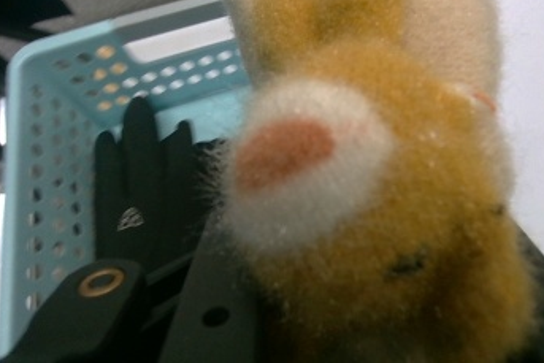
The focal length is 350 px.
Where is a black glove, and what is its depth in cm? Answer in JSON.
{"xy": [151, 208], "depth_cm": 23.5}
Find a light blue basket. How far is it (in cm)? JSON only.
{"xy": [80, 73], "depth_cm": 24.4}
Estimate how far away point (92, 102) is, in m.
0.266
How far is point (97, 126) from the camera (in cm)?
28.2
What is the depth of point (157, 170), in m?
0.247
